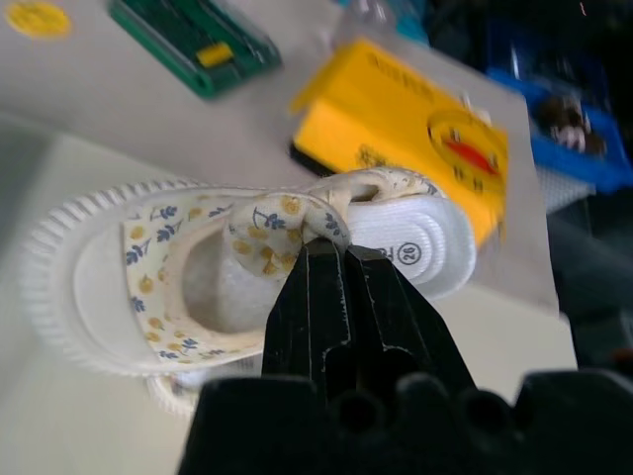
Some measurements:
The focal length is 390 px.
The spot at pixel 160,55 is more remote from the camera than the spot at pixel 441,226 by 22.2 cm.
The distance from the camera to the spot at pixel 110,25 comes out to 35.9 cm.
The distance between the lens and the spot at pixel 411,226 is 12.6 cm.
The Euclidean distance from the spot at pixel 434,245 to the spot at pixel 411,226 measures 1.1 cm.
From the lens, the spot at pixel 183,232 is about 12.6 cm away.
